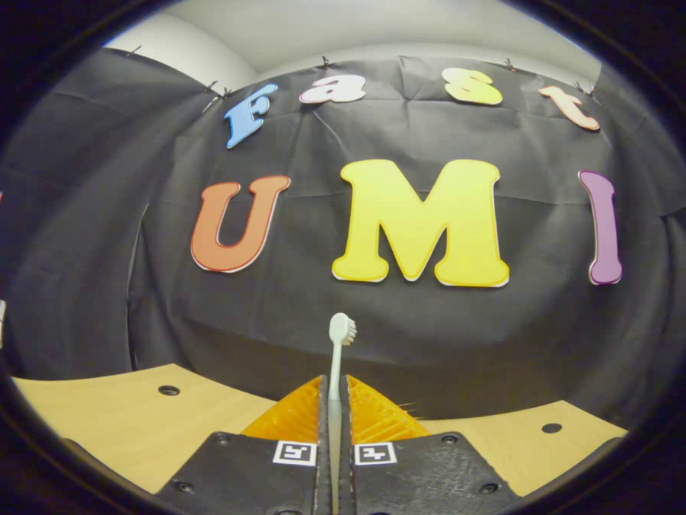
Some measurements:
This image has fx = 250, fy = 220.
How much is the distance from point x=485, y=162 to point x=407, y=431, in centimetres?
Just about 59 cm.
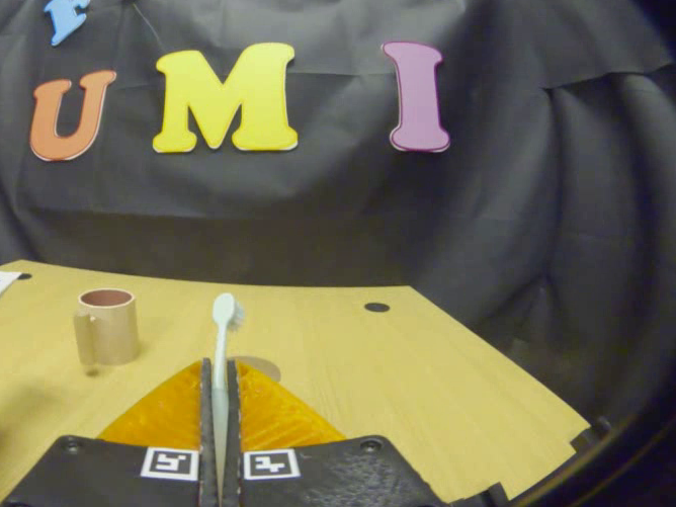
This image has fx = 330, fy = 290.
How much is the distance from point x=253, y=232 to point x=12, y=420, in centimetres?
Just about 65 cm.
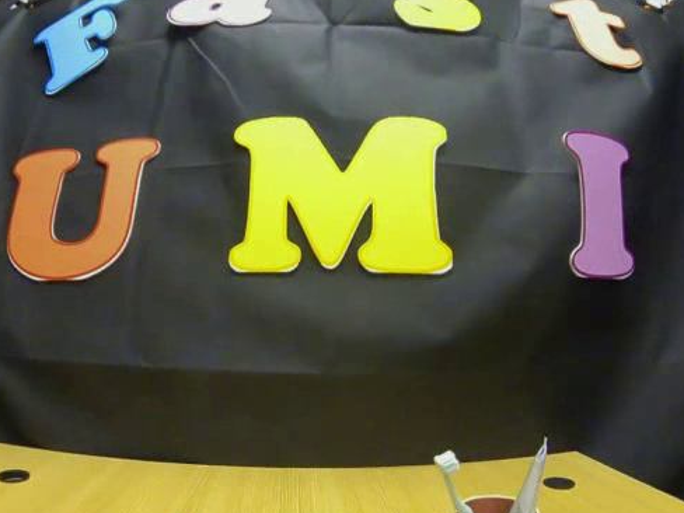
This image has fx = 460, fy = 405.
How much is the distance from point x=285, y=274 to point x=63, y=299, in centimetres?
Just about 35 cm.
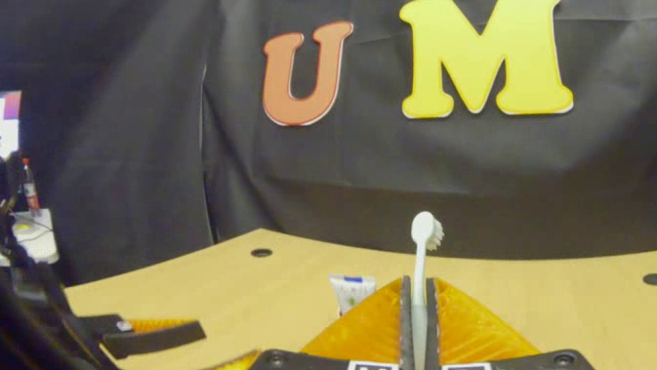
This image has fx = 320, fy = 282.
How much is the distance from point x=559, y=267 to point x=364, y=6, in centimetres?
Just about 85 cm.
